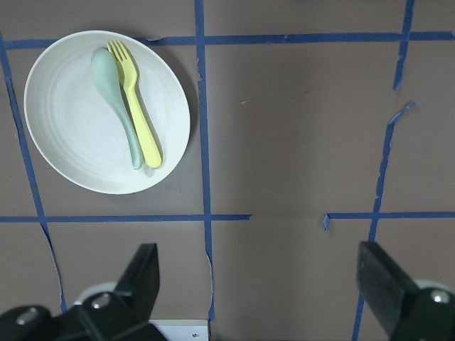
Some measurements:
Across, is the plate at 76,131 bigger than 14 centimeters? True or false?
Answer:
true
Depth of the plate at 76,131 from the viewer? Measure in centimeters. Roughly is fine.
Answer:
about 43 centimeters
